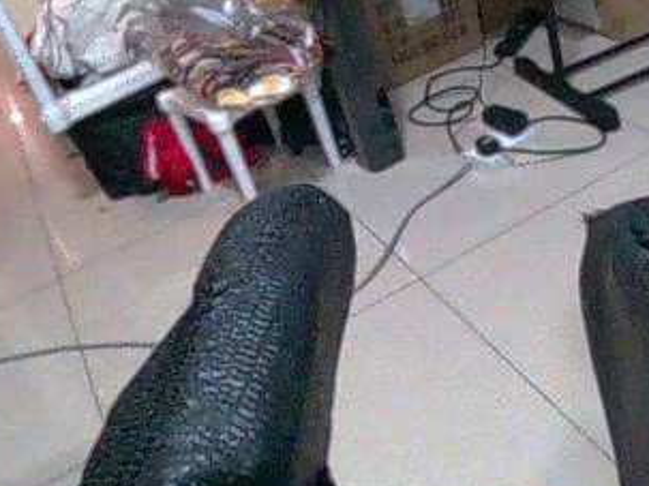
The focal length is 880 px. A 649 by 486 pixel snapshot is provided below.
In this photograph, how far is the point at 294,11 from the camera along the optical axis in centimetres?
155.7

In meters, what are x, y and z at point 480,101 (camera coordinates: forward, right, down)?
(1.790, 0.327, -0.295)

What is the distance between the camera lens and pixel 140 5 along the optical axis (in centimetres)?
158.6

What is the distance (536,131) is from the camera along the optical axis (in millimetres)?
1647

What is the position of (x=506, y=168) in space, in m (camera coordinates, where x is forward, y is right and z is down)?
(1.588, 0.336, -0.139)

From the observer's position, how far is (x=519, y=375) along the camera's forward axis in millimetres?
1209

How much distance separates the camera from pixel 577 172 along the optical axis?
1514mm

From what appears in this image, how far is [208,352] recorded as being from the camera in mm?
67

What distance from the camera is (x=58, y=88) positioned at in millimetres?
1833

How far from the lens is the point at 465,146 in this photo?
5.485 ft

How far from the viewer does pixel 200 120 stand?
5.364ft

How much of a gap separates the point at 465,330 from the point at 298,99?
2.404 feet

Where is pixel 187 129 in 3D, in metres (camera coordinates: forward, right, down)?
(1.734, -0.265, -0.225)
